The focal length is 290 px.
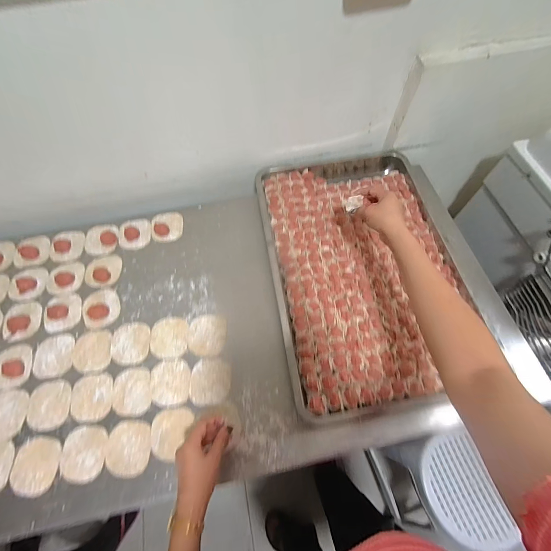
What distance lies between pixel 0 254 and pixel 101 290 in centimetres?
27.9

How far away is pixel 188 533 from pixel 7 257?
2.335 feet

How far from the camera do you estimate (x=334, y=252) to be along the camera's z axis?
63.7cm

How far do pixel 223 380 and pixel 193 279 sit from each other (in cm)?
23.1

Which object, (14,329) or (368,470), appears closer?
(14,329)

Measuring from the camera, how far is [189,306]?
619mm

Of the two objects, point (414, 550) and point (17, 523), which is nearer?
point (414, 550)

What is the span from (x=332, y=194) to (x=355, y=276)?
22.8 cm

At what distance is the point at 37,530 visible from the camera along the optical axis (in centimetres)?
46.2

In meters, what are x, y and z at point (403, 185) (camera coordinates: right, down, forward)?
(0.316, -0.221, 0.707)

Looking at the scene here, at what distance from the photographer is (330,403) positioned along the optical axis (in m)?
0.502

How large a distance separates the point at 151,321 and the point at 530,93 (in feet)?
3.427

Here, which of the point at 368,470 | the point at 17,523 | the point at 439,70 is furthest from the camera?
the point at 368,470

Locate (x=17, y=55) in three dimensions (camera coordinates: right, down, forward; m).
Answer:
(-0.531, -0.453, 0.590)

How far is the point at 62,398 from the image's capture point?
1.786ft

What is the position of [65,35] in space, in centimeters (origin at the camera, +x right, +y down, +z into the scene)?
(-44.1, -50.3, 60.2)

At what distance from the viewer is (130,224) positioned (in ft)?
2.332

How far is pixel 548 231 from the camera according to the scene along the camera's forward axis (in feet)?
2.118

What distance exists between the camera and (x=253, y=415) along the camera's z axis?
0.524 m

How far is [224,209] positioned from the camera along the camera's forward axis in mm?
724

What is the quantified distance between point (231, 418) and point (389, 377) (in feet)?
0.973

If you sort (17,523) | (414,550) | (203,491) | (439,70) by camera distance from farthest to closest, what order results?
(439,70)
(17,523)
(203,491)
(414,550)
